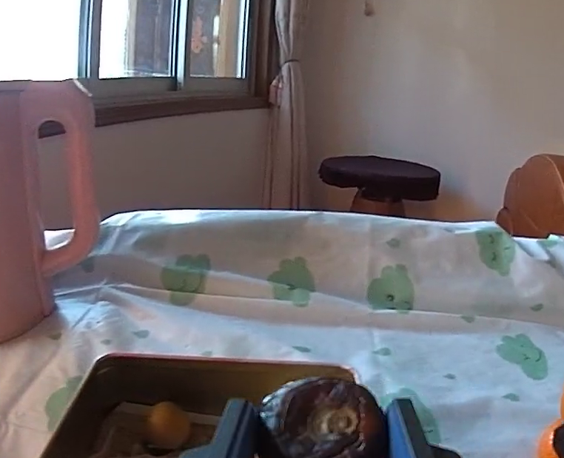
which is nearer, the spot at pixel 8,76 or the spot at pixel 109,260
The spot at pixel 109,260.

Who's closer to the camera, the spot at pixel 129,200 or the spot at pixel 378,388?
The spot at pixel 378,388.

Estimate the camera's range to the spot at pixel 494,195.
Approximately 2.34 metres.

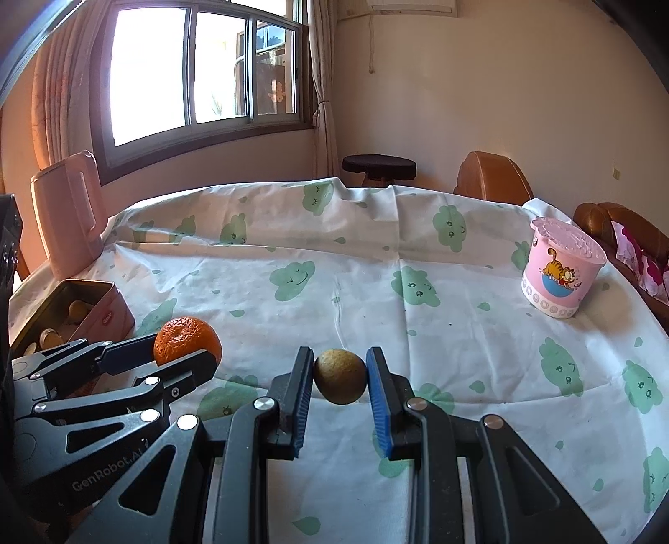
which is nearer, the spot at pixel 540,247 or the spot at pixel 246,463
The spot at pixel 246,463.

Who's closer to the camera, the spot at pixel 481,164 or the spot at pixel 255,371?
The spot at pixel 255,371.

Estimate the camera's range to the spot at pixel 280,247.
Approximately 0.31 metres.

